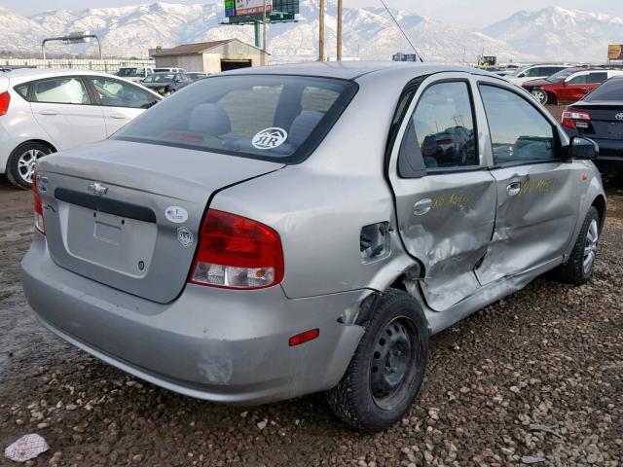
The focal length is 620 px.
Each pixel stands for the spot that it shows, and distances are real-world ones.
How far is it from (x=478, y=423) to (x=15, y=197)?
6.62m

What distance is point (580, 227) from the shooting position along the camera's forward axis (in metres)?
4.49

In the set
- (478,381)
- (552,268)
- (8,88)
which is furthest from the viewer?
(8,88)

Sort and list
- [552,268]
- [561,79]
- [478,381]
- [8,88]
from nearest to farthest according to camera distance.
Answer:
1. [478,381]
2. [552,268]
3. [8,88]
4. [561,79]

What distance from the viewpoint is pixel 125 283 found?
2.46 metres

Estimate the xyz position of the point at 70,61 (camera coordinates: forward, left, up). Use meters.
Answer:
(64.81, 25.33, 18.07)

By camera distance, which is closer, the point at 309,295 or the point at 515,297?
the point at 309,295

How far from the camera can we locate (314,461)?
8.50 ft

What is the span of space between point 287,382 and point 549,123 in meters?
2.84

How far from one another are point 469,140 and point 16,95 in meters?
6.36

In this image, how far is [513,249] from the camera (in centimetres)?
376

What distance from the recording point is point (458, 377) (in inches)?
131

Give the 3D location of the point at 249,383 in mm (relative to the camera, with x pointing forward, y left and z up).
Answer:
(2264, 227, -552)

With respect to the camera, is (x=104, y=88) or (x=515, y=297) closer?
(x=515, y=297)

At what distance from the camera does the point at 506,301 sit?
4473mm

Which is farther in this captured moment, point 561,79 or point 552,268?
point 561,79

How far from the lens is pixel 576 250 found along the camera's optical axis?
4.56 metres

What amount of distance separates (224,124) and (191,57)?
192ft

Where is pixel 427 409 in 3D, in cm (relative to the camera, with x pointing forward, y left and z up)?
(301, -57, -86)

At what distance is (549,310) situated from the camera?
14.1ft

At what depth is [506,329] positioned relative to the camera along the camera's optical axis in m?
3.96

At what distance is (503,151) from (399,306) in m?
1.45

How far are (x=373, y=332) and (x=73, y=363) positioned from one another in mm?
1764
